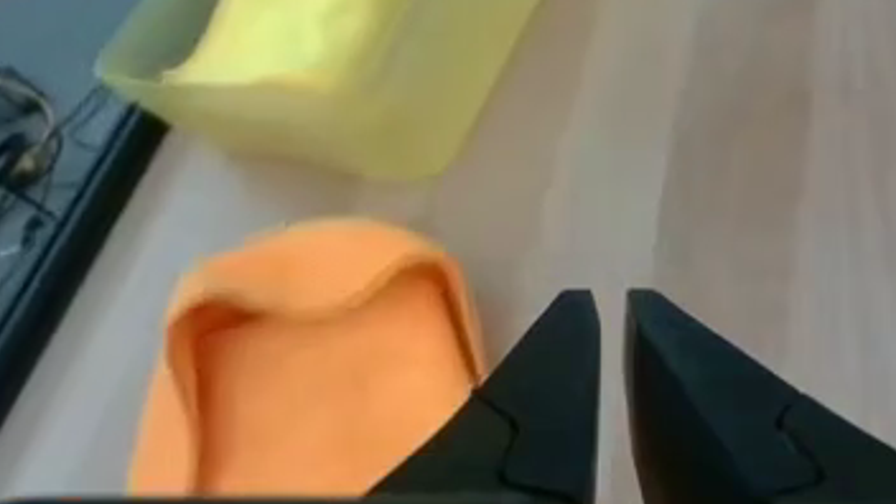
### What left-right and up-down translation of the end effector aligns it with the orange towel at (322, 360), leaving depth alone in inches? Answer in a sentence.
Adjust 3.2 inches to the left and 3.5 inches down.

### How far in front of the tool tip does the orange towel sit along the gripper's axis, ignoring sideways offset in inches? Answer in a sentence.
That'd be 5.4 inches.

